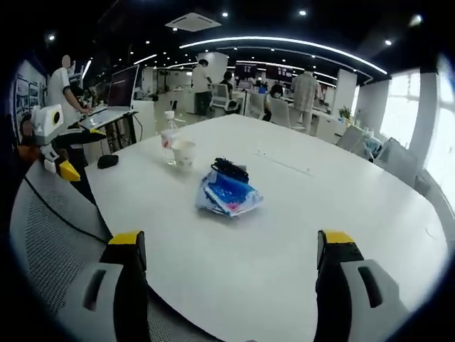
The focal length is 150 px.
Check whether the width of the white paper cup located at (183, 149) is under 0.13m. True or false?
True.

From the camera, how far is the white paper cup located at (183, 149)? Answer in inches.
16.1in.

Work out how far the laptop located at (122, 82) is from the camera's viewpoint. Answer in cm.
57.3cm.

